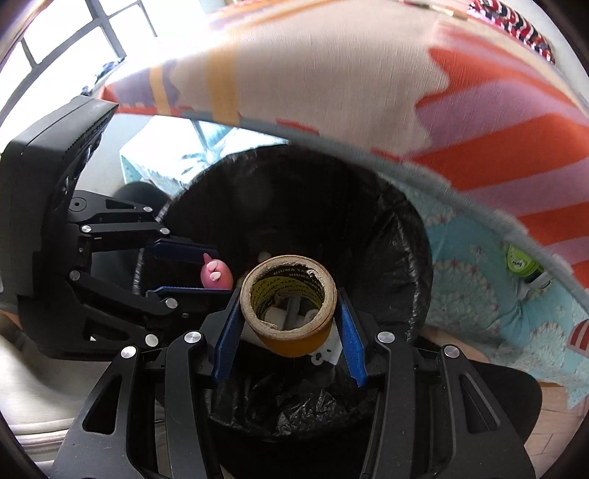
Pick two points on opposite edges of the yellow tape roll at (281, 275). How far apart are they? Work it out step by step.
Actual span: about 4.5 cm
Opposite edges: (240, 294), (333, 315)
Apparent span = sqrt((333 - 240)^2 + (315 - 294)^2) = 95 px
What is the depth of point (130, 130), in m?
0.98
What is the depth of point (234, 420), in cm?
12.4
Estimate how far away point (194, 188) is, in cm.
19.3
